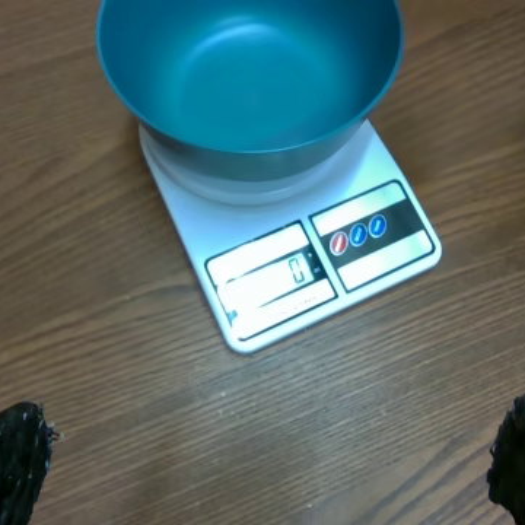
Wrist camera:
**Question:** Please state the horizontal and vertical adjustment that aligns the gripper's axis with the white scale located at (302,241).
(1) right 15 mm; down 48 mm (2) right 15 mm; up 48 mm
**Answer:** 1

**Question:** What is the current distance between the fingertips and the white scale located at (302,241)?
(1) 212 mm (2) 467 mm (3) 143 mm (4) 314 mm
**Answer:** 1

